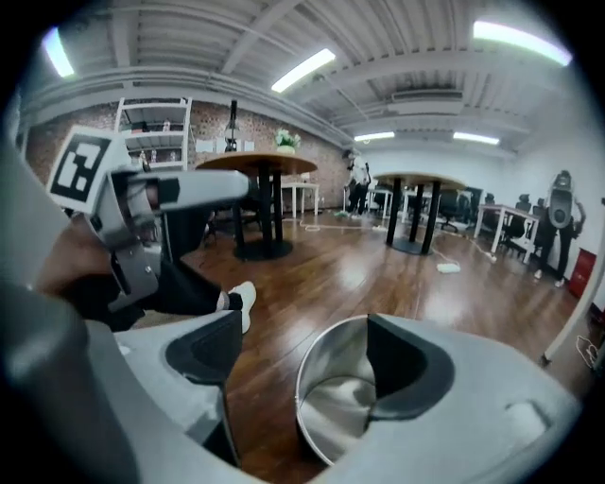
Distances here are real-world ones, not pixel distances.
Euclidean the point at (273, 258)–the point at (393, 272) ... 90 cm
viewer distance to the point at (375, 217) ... 337 cm
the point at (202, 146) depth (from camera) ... 185 cm
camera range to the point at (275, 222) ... 141 cm
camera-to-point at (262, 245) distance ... 138 cm
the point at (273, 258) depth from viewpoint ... 111 cm
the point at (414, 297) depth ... 64 cm
